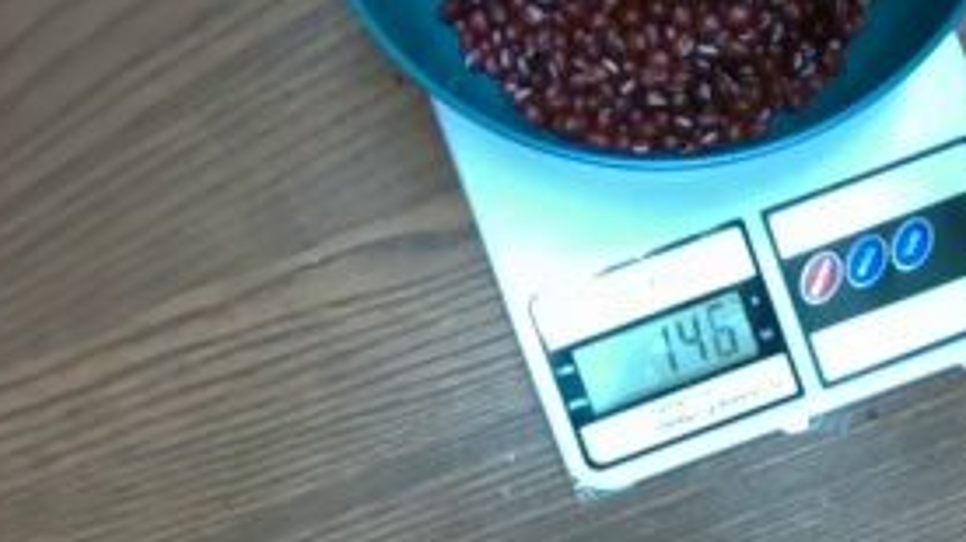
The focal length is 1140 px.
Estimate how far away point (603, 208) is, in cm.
33.6
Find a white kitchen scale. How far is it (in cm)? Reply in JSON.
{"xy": [747, 291], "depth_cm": 33.7}
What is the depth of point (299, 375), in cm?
35.8
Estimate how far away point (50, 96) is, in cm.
36.4
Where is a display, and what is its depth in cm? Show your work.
Location: (691, 344)
Edges: (584, 383), (747, 321)
Span in the image = √((747 - 584)² + (383 - 321)²) = 174 px
Actual span ≈ 5.2 cm
Distance from the camera = focal length · actual span / span in the image = 1140 · 5.2 / 174 = 34.1 cm
